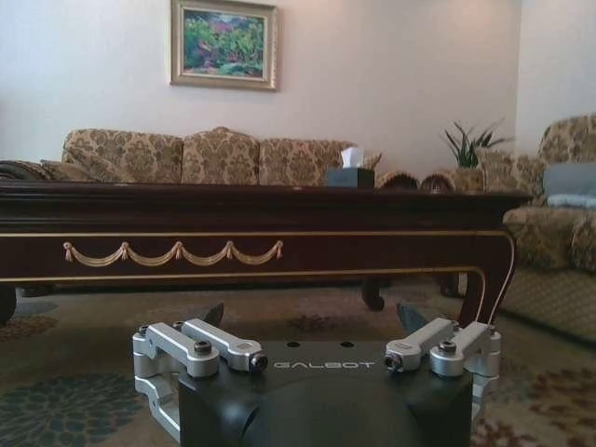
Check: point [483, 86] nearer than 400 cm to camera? yes
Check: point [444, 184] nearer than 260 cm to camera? yes
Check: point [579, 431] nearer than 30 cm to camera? no
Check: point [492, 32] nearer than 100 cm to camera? no
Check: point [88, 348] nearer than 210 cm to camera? yes
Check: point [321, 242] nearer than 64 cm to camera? no
